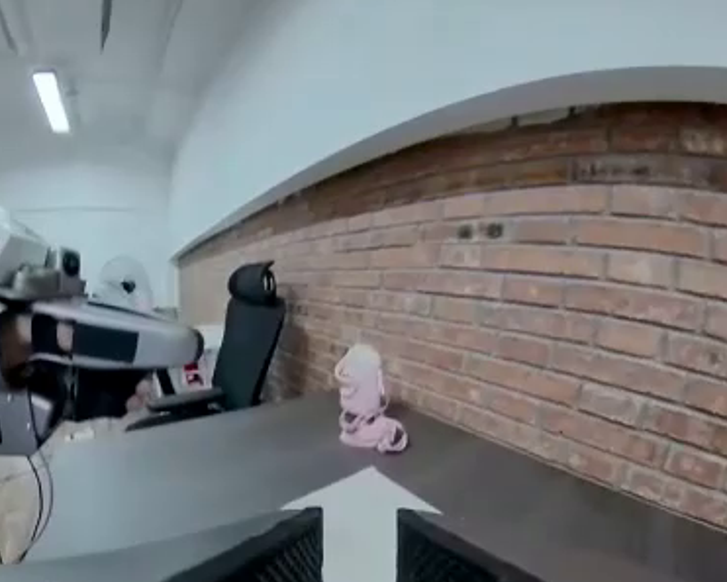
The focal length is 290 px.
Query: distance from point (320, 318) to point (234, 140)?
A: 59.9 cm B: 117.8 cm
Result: B
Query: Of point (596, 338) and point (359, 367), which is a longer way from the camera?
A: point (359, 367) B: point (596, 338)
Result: A
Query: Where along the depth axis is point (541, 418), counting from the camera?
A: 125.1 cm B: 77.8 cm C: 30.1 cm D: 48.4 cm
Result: D
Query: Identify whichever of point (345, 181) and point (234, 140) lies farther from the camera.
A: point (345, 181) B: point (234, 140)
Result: B
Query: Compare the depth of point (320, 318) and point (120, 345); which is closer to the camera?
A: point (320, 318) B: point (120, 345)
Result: B
